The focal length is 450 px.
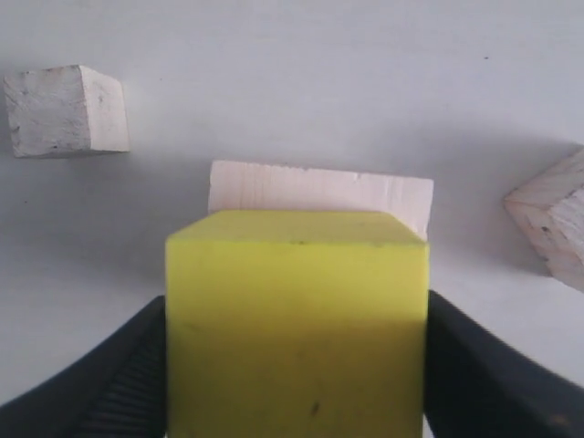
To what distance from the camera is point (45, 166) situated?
0.255 meters

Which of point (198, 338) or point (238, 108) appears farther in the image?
point (238, 108)

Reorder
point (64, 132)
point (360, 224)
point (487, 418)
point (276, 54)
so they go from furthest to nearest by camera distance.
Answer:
point (276, 54), point (64, 132), point (360, 224), point (487, 418)

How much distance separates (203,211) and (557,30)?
202mm

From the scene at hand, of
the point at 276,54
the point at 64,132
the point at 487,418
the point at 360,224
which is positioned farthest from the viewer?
the point at 276,54

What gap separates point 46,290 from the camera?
262 mm

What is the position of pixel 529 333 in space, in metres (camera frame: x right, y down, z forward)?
(0.124, 0.068, 0.236)

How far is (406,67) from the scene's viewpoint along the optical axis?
231 mm

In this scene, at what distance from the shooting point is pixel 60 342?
0.264 m

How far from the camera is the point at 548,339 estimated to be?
235 millimetres

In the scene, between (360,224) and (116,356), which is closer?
(116,356)

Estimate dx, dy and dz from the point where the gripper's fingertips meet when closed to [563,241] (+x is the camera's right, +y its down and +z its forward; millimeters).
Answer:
(111, -18, 67)

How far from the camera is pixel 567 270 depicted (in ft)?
0.675

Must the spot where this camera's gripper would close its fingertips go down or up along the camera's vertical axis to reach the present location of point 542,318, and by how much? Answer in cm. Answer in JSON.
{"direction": "down", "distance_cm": 2.6}

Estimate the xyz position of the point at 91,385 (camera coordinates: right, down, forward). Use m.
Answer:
(-0.035, 0.033, 0.081)

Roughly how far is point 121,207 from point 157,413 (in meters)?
0.172

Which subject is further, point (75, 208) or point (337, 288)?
point (75, 208)

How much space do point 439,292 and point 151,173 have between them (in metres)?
0.168

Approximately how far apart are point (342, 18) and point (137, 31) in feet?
0.358

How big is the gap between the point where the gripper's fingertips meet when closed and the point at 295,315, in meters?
0.022

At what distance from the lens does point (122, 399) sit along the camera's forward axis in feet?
0.293

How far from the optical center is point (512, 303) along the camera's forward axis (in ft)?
0.773

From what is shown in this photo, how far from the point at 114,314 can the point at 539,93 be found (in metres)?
0.256

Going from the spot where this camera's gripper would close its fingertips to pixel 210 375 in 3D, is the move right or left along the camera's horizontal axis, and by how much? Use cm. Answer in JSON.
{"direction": "left", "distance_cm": 2.0}

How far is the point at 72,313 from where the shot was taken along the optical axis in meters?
0.262

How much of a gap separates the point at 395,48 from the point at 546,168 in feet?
0.317

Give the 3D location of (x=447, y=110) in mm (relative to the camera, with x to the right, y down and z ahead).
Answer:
(80, -47, 231)
